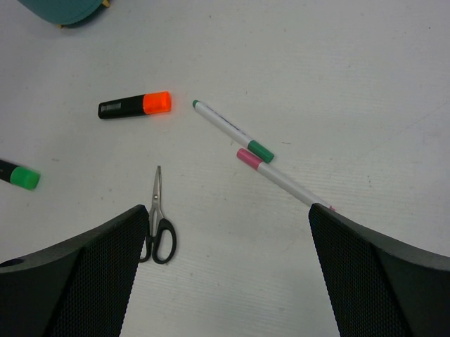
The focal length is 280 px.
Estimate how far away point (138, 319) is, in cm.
31.3
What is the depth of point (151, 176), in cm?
34.7
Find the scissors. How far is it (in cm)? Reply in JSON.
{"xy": [163, 224], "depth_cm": 32.6}
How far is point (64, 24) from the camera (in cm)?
42.2
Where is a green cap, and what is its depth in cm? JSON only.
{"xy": [25, 178], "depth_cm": 37.6}
